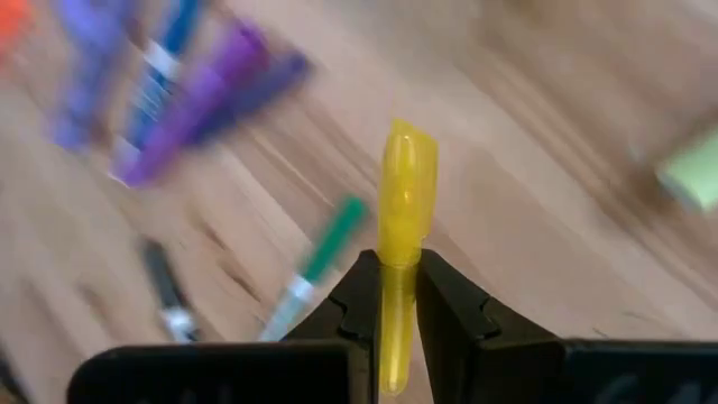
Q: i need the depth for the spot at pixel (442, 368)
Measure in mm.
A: 74 millimetres, roughly.
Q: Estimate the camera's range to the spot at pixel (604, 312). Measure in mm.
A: It's about 136 millimetres away.
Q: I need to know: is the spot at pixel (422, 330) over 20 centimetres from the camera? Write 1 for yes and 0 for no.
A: 0
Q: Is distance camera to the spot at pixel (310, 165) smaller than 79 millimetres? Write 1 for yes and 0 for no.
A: 0
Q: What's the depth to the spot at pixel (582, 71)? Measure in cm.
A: It's roughly 13.1 centimetres from the lens.
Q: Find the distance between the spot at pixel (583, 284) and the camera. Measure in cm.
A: The camera is 13.8 centimetres from the spot at pixel (583, 284).
